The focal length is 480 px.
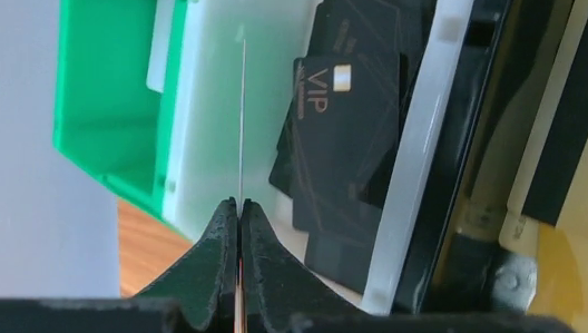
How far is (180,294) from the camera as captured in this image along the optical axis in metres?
0.079

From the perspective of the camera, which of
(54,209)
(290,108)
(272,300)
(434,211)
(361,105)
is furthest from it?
(54,209)

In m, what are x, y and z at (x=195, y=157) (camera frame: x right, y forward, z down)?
(-0.047, 0.226, -0.004)

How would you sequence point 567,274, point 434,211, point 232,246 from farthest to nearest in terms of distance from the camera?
point 567,274 > point 434,211 > point 232,246

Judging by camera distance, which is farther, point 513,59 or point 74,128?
point 74,128

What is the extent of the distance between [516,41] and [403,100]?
61 millimetres

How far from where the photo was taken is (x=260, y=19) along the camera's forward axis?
22.5cm

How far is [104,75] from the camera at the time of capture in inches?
11.99

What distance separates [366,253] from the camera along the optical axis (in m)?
0.219

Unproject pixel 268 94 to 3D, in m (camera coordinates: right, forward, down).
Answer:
(-0.013, 0.243, -0.037)

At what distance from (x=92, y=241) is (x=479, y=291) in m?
0.354

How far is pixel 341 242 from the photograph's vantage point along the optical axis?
22.7 centimetres

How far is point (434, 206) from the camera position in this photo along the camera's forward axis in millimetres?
148

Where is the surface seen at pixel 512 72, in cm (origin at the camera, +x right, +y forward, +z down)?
(6.6, 15.2, -2.8)

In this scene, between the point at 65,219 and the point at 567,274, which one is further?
the point at 65,219

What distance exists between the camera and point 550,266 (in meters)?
0.190

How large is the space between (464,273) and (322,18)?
124mm

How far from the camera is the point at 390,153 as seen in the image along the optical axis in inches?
8.13

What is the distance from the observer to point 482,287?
207 millimetres

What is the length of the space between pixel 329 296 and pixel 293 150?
0.519ft

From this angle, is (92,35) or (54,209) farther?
(54,209)

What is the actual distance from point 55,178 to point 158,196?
22.0 cm

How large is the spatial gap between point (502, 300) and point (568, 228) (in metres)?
0.041
